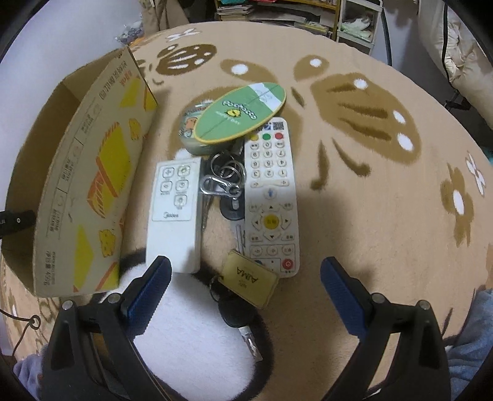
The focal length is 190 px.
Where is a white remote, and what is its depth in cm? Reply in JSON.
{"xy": [271, 212], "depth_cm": 14.8}
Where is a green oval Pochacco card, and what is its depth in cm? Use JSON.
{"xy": [245, 107], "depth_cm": 16.7}
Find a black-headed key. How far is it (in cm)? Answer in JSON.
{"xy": [237, 312], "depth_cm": 13.4}
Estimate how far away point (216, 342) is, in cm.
13.0
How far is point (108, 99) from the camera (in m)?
0.121
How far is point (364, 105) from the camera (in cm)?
18.5
